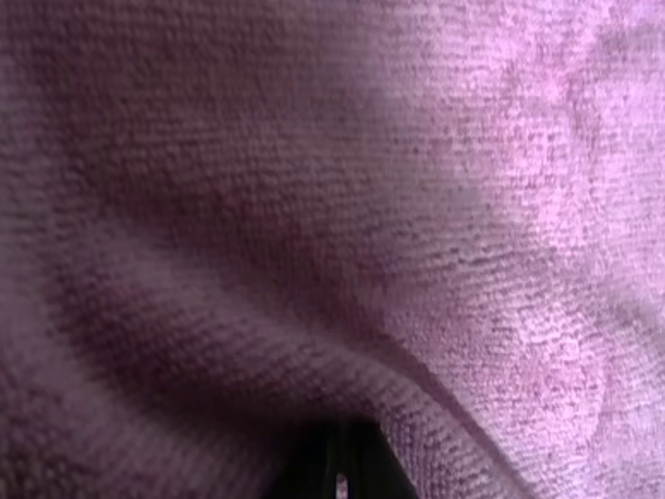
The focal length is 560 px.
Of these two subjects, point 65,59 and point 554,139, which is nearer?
point 65,59

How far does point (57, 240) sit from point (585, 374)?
0.331ft

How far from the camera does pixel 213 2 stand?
7.9 centimetres

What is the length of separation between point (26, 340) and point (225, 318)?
2.6 cm

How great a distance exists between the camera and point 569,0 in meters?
0.11

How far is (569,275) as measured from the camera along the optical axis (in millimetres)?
110

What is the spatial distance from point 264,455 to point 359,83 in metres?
0.06

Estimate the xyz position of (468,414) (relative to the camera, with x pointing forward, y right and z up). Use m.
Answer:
(0.104, 0.026, -0.031)

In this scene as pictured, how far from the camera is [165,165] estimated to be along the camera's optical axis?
0.256ft

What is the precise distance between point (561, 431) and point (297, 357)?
61 millimetres

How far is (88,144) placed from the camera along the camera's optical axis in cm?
7.5

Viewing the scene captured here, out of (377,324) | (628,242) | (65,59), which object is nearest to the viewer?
(65,59)

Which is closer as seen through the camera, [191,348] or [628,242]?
[191,348]

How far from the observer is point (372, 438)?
0.09 m

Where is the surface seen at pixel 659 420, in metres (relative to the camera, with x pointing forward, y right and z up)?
(0.125, 0.074, -0.039)

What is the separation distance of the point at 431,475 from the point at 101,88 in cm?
8.4

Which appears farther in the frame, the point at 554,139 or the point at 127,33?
the point at 554,139

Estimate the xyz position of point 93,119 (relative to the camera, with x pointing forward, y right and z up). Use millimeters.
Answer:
(75, -32, 17)

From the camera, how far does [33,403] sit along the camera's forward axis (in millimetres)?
73

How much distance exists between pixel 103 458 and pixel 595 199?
0.10m

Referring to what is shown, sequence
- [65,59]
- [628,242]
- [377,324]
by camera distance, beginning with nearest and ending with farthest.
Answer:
[65,59] < [377,324] < [628,242]

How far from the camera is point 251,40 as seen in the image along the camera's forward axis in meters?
0.08

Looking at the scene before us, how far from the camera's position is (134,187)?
0.254ft
